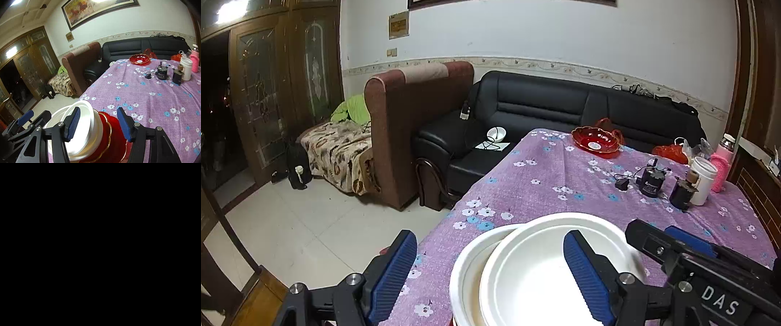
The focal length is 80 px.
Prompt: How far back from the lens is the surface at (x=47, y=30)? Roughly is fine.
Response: 89 inches

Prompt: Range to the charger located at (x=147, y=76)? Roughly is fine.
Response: 14 inches

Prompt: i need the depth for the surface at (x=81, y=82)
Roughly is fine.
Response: 57 inches

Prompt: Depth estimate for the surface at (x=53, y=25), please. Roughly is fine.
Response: 79 inches

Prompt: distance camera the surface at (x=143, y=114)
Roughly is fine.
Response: 9 inches

